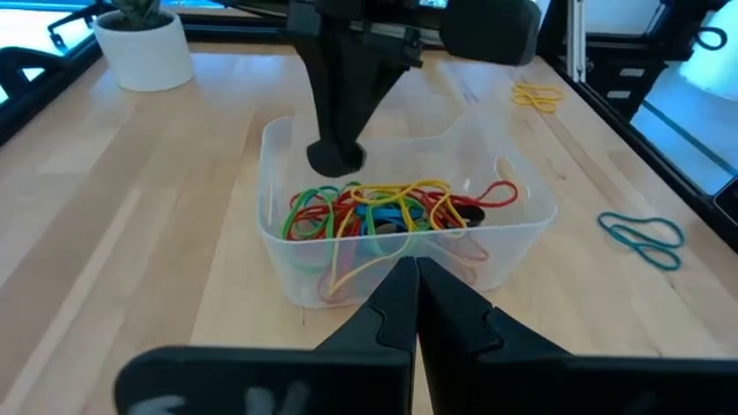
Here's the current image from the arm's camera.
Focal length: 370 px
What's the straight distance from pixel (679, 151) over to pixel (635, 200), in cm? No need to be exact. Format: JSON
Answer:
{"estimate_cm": 221}
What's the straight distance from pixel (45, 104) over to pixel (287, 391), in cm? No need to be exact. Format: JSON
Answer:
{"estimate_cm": 57}
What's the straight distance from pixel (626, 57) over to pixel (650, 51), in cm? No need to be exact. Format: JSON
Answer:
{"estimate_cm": 4}
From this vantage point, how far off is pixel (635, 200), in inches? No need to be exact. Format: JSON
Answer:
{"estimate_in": 15}
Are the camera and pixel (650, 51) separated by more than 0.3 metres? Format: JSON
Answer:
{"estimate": true}
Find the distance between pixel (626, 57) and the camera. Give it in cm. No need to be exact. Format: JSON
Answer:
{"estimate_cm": 68}
